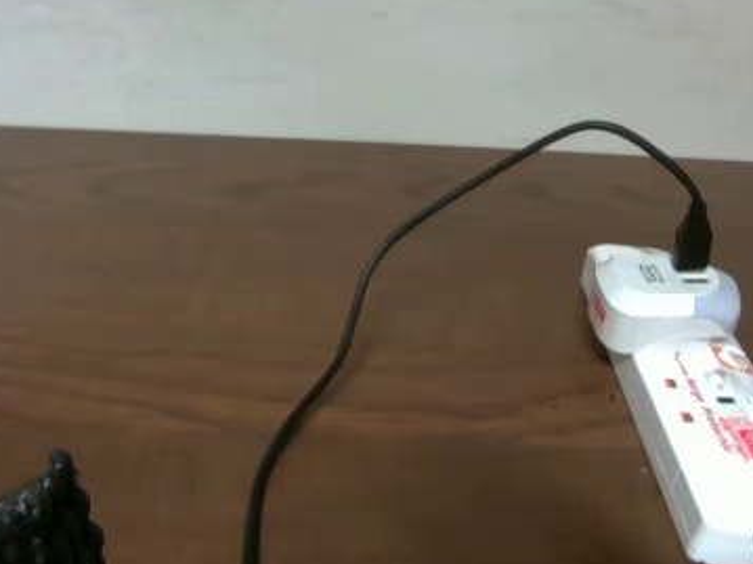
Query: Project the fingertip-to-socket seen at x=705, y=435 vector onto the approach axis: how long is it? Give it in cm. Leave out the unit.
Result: 16.4
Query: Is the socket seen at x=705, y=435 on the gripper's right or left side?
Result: right
